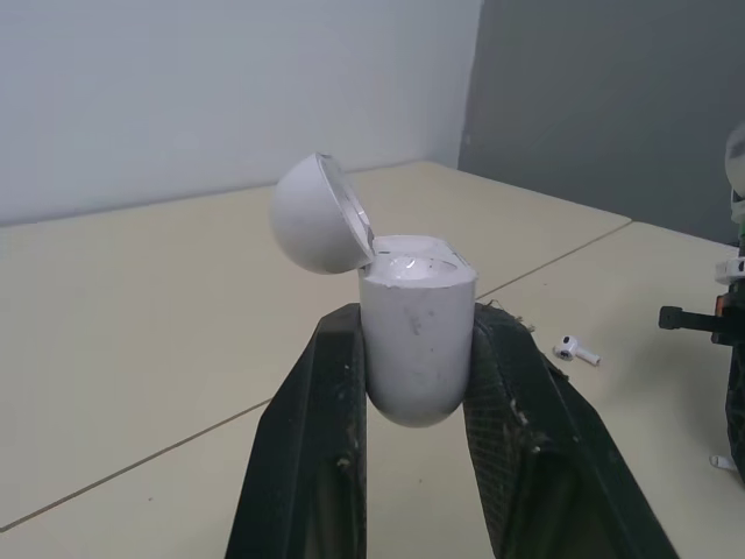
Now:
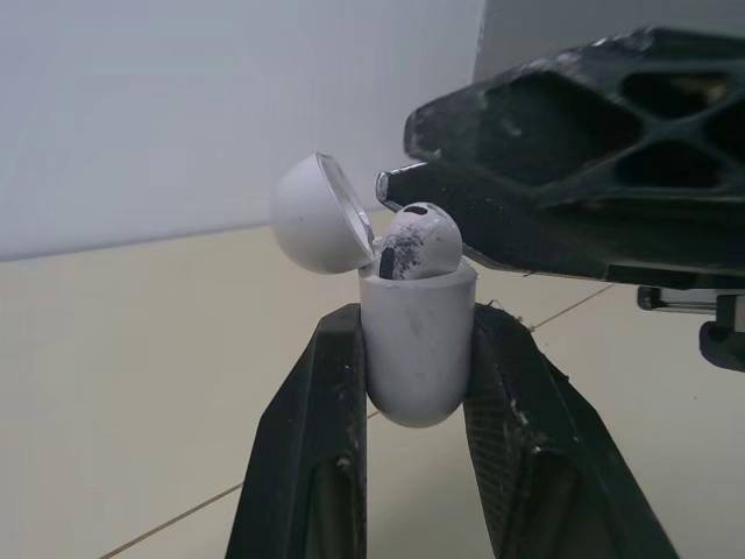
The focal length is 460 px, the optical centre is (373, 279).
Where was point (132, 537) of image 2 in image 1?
[192, 433]
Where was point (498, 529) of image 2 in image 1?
on the gripper
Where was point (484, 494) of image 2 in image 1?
on the gripper
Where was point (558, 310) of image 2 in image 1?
[563, 253]
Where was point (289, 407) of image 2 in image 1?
on the gripper
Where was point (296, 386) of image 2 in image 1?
on the gripper
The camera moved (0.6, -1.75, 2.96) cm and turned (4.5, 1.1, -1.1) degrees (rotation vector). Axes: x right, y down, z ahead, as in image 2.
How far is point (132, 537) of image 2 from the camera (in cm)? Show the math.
Same point in image 1: (192, 433)
Lens distortion: small
Without the rotation = (192, 433) rotated by (-4.5, -1.1, 1.1) degrees = (173, 472)
Shift in y = 472 - 537 = -65 px
Pixels from centre = 472 - 279 = 193 px
Depth = (focal length × move down - pixels from centre × move ahead) / shift = (460 × (-1.75) - 193 × 2.96) / (-65) = (-805 - 571.28) / (-65) = -1376.28 / (-65) = 21.2 cm
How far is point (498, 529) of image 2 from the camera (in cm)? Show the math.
Same point in image 1: it moves with the camera, so can't triangulate
Depth ≈ 6.8 cm
